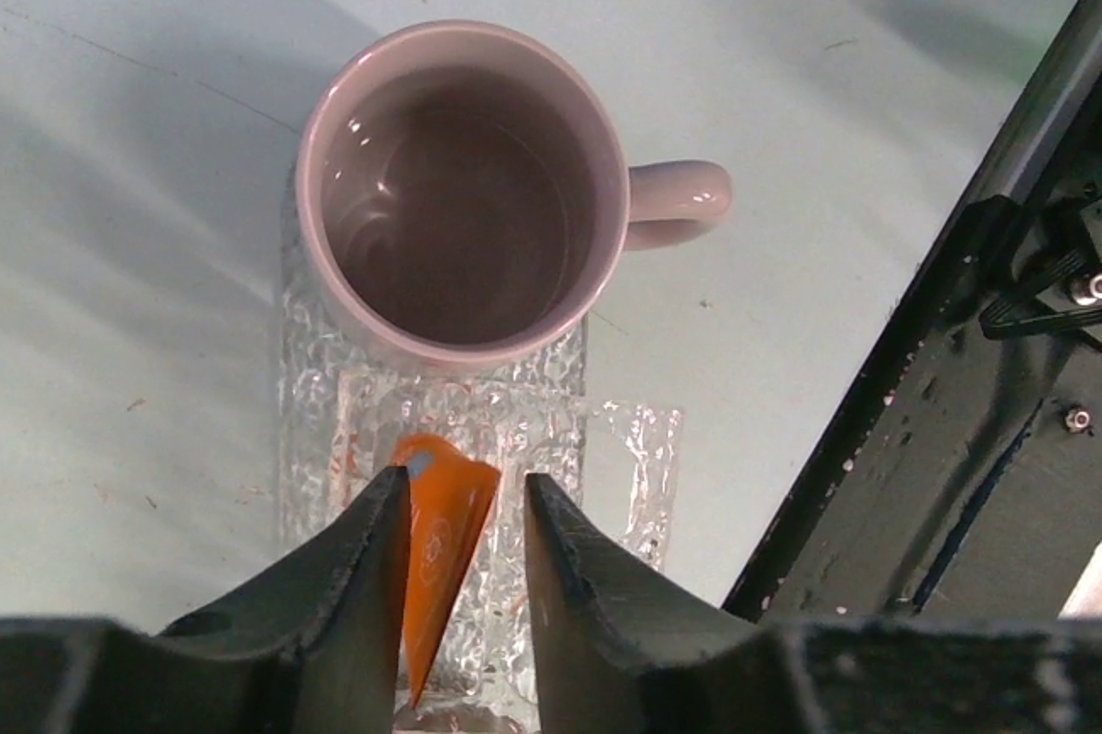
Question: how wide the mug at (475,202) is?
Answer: roughly 3.6 inches

